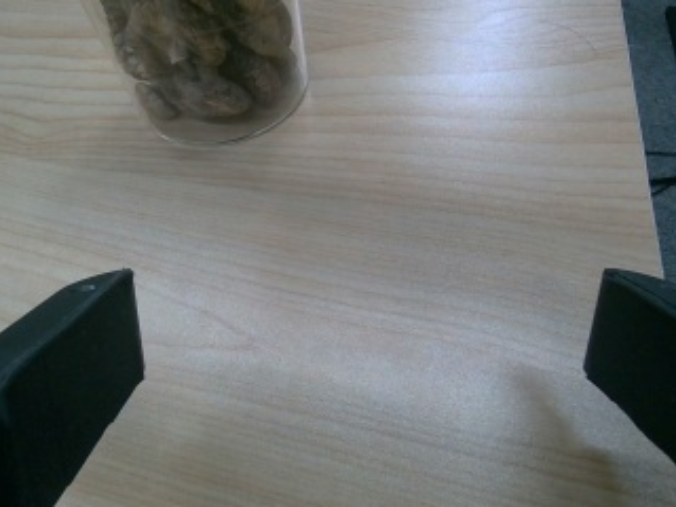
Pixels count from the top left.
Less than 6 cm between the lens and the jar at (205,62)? No
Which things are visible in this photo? A clear container of brown, wrinkled pieces, a light wood-grain tabletop, two black gripper fingers, a strip of grey floor and some dark cables are visible.
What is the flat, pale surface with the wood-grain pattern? A tabletop
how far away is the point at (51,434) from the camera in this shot About 6.2 cm
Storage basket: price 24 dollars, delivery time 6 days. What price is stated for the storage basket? 24 dollars
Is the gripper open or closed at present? The gripper is open, with its two fingers spread well apart.
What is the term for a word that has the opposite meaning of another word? A word with the opposite meaning of another is called an antonym.
